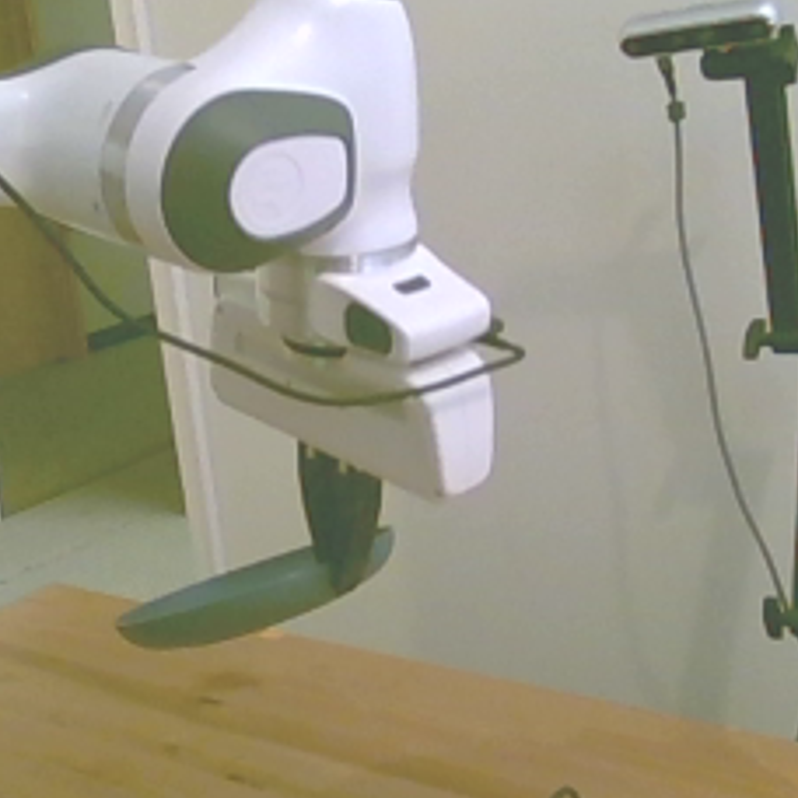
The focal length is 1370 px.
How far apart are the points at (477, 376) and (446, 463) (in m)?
0.048
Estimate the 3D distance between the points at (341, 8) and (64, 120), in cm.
14.2
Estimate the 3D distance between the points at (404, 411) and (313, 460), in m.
0.098
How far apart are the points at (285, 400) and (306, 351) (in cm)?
5.7
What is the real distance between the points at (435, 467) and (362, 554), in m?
0.128
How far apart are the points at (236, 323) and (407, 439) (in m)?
0.144
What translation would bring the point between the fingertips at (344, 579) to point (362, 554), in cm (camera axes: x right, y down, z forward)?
0.9, -1.6, -1.8
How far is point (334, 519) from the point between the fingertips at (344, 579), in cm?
4.9
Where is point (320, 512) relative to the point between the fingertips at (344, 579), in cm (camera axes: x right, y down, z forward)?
-1.6, -4.1, -2.1
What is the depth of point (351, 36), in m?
0.647
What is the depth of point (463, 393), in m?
0.690
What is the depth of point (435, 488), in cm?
70.5
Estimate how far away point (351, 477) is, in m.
0.770
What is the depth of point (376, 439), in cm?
73.1
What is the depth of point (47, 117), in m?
0.672
